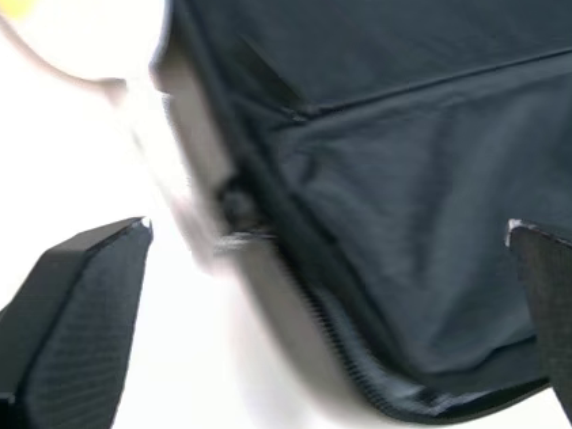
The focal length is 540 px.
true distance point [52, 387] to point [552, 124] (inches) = 7
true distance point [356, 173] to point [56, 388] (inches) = 4
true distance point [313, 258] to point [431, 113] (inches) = 3
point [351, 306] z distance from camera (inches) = 6
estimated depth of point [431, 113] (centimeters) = 18
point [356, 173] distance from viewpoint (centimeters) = 16
